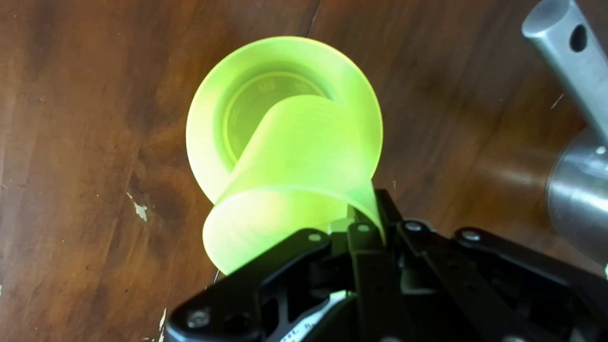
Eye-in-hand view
Between the point at x=221, y=166 and the point at x=156, y=326, the lens is nearest to the point at x=221, y=166.
Of the point at x=593, y=27 and the point at x=82, y=133, the one sitting further away is the point at x=593, y=27.
In this image, the depth of the point at x=117, y=91 is roughly 23.2 centimeters.
From where the picture was taken, the point at x=486, y=76 is about 28.0 centimeters away.
In camera coordinates, the point at x=16, y=192 has a depth of 23.6 centimeters.
